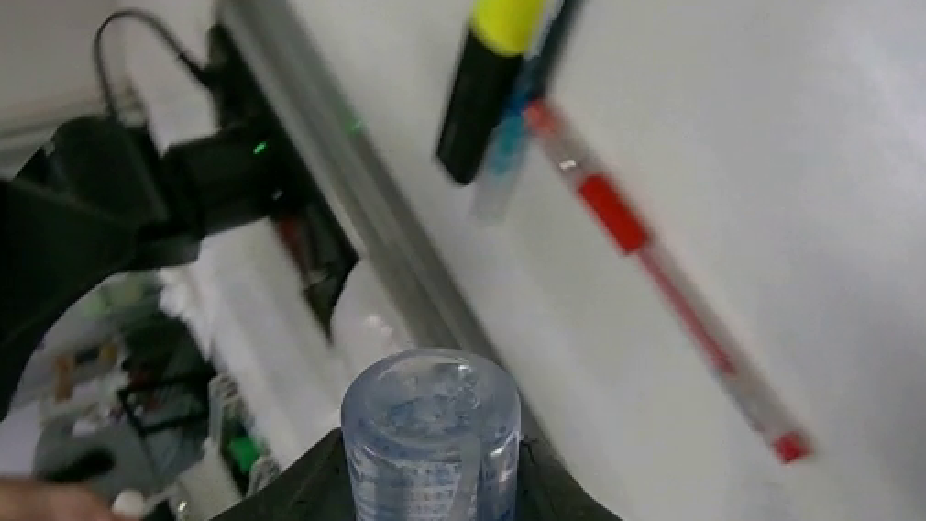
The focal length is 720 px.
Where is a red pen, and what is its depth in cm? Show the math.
Position in the image: (596, 188)
Edge pixels: (532, 103), (799, 458)
Size in the image = √((799 − 532)² + (458 − 103)²) = 444 px
Actual size ≈ 15.0 cm
Depth = focal length × actual size / size in the image = 720 × 15.0 / 444 = 24.3 cm
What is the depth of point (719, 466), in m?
0.257
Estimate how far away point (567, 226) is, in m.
0.276
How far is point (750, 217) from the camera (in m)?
0.207
